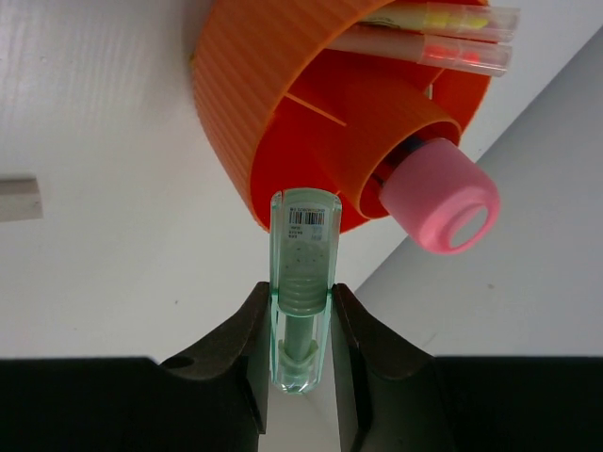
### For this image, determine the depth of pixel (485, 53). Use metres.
Approx. 0.155 metres.

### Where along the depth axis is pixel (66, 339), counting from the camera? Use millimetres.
Approx. 339 millimetres.

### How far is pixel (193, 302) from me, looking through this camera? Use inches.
Approx. 16.3 inches.

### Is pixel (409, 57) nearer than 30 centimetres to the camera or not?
Yes.

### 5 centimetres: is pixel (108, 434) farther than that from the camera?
No.

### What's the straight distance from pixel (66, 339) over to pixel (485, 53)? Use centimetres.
Approx. 39.2 centimetres.

